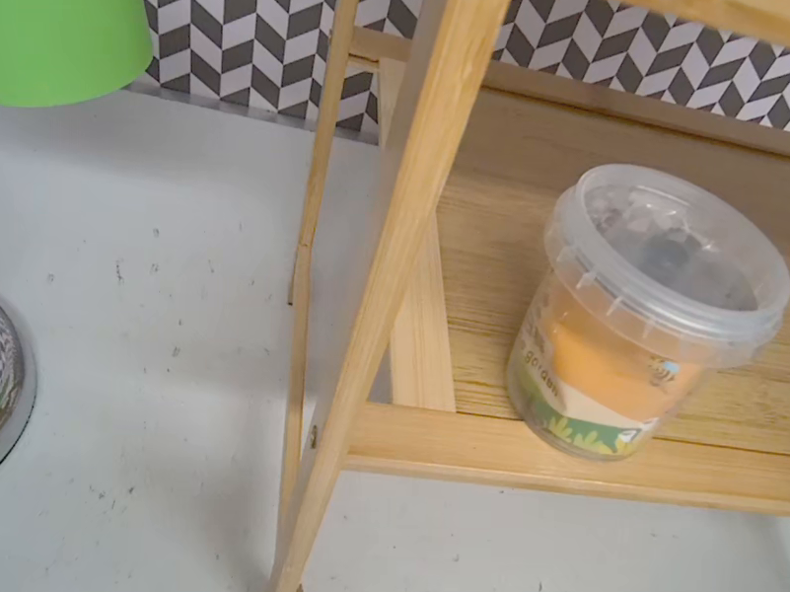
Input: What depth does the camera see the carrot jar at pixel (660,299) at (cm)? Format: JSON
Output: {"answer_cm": 16.9}
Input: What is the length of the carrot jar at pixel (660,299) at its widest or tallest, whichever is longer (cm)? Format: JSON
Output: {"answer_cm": 8.6}
